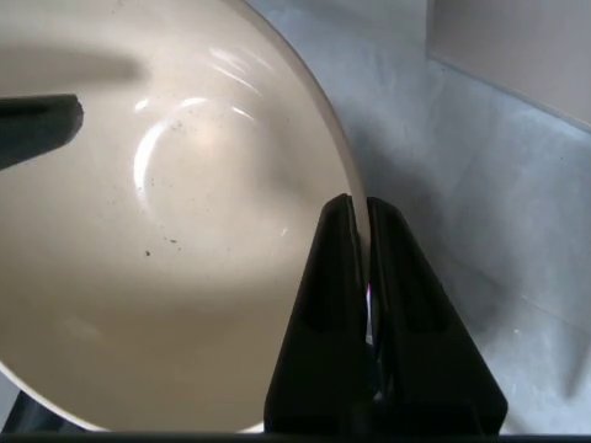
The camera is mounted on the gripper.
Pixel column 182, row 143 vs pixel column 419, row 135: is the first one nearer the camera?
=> yep
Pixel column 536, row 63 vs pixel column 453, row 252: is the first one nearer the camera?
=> yep
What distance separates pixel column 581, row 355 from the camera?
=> I'd say 56.0 cm.
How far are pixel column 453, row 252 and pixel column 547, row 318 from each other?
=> About 16.7 cm.
